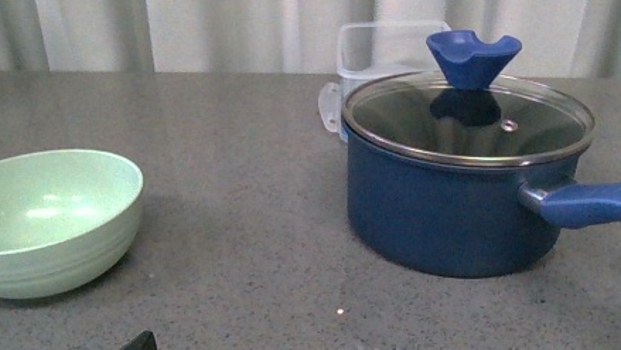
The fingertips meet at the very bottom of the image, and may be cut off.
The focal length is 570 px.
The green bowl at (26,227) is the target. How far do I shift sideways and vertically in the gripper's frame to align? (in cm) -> 23.0 cm to the left, 13.7 cm down
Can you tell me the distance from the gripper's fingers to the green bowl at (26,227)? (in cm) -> 38.1 cm
